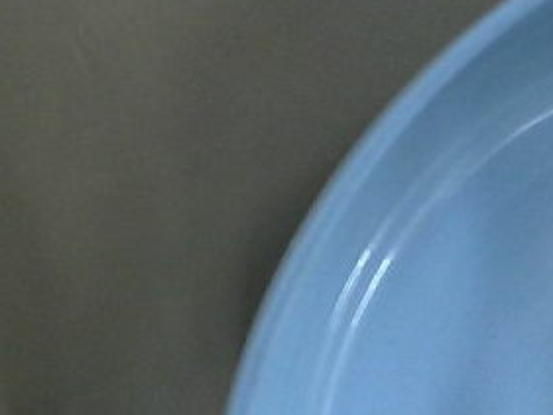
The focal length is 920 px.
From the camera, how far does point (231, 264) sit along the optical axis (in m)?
0.156

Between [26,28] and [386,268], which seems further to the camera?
[386,268]

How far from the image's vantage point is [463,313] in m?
0.168

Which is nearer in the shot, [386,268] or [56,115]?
[56,115]

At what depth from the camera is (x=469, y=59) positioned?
0.158 meters

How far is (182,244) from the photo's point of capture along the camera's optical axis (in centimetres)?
15.3

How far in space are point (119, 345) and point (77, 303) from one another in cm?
1.0

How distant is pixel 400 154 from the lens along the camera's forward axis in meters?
0.159

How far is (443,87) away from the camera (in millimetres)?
158

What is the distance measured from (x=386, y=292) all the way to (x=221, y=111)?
43 millimetres

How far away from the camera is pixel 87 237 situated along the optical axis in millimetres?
147

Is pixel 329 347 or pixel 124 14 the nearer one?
pixel 124 14

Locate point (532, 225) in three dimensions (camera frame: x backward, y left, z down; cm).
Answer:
(-16.9, -4.5, 0.3)

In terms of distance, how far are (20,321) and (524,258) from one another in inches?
3.48

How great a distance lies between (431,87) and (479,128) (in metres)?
0.012

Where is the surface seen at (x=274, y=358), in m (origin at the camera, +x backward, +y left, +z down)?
(-0.161, 0.001, 0.026)

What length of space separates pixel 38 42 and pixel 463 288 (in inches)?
3.34

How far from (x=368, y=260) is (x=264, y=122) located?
3.0 centimetres

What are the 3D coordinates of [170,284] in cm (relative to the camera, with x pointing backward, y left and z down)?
(-15.3, 1.8, 1.3)

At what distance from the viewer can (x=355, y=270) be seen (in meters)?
0.161

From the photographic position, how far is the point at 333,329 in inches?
6.37
